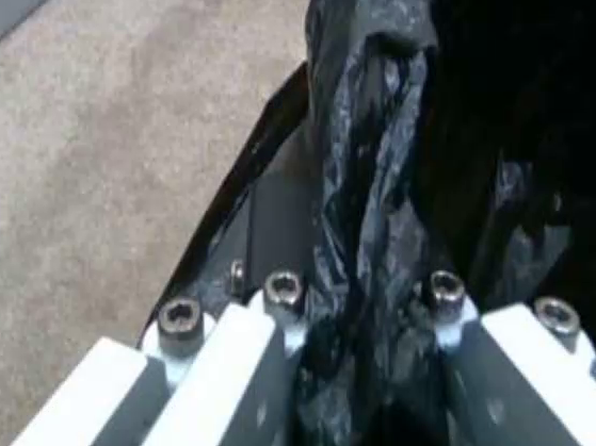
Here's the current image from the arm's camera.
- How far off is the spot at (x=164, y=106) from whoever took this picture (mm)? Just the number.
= 568
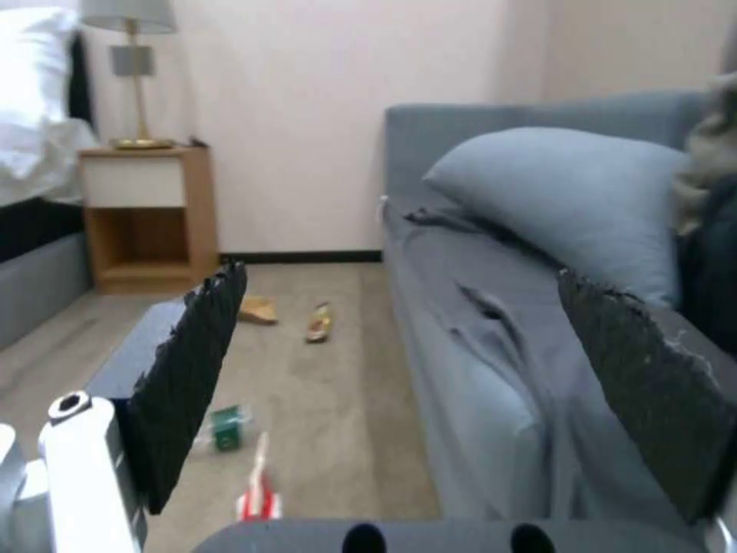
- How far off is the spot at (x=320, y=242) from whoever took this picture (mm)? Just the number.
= 1908
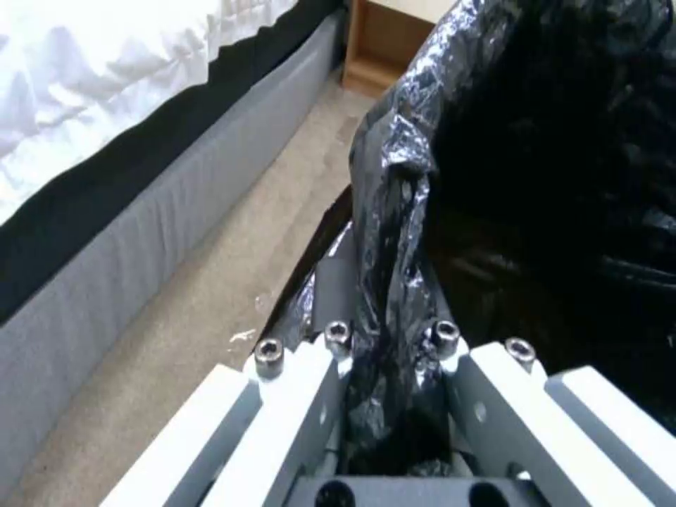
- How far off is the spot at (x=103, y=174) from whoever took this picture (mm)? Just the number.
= 452
